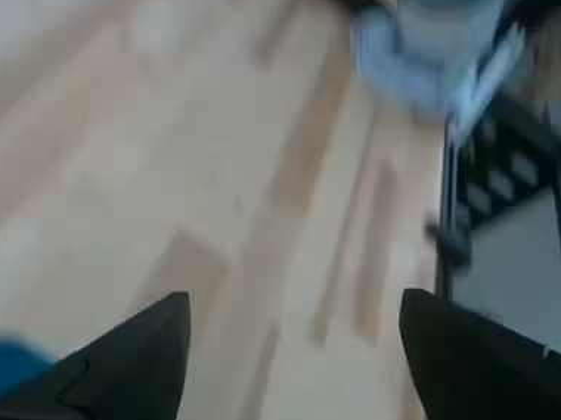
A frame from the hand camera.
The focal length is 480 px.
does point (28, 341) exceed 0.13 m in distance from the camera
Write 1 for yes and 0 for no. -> 1
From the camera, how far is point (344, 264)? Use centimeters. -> 40.2 cm.
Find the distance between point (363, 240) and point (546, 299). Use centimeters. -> 217.8 cm.
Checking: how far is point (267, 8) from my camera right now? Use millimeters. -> 555 mm.
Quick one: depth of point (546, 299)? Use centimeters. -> 223.6 cm.
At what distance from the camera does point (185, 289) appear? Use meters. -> 0.313 m.
